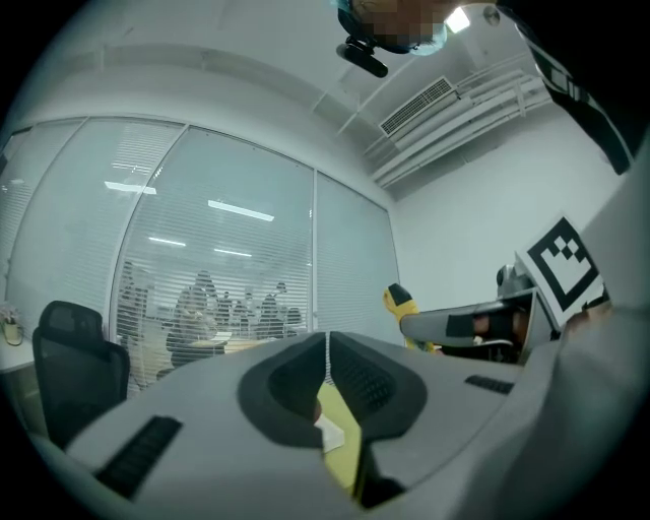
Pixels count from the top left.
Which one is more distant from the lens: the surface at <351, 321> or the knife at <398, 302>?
surface at <351, 321>
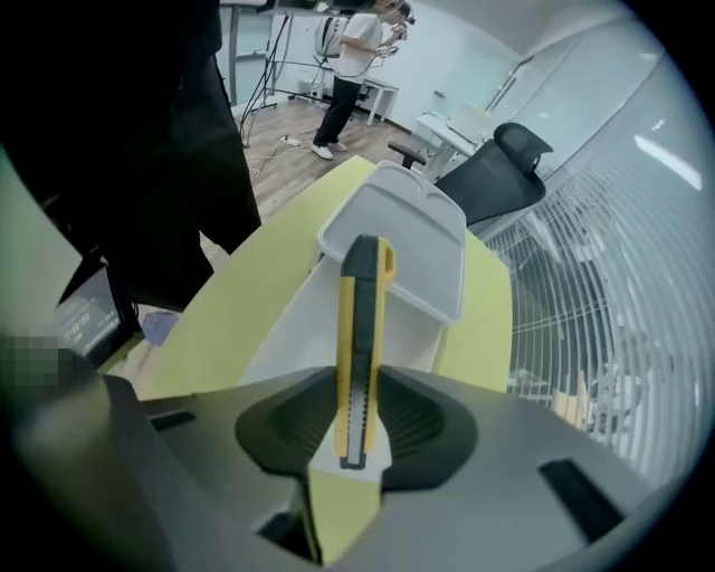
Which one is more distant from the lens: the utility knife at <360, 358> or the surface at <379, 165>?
surface at <379, 165>
